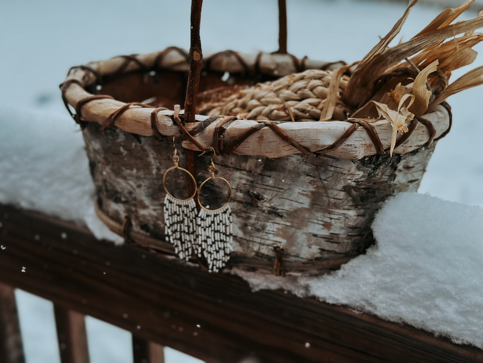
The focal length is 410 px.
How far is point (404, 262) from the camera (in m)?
0.29
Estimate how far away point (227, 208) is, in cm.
29.6
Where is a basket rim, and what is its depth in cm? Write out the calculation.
Position in the image: (263, 134)
Endpoints: (61, 84), (440, 137)
Apparent span = √((440 − 61)² + (137 − 84)²) = 383 px
True span ≈ 26.1 cm
Depth = focal length × true span ÷ apparent span = 410 × 26.1 ÷ 383 = 27.9 cm
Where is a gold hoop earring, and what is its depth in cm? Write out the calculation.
Position in the image: (214, 229)
Endpoints: (213, 150), (215, 271)
Apparent span = √((215 − 213)² + (271 − 150)²) = 121 px
True span ≈ 8.9 cm
Depth = focal length × true span ÷ apparent span = 410 × 8.9 ÷ 121 = 30.2 cm
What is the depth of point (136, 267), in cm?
37.5
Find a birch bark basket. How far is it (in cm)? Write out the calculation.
Position in the image: (256, 170)
Endpoints: (77, 118), (415, 191)
Apparent span = √((415 − 77)² + (191 − 118)²) = 346 px
True span ≈ 25.4 cm
Depth = focal length × true span ÷ apparent span = 410 × 25.4 ÷ 346 = 30.1 cm
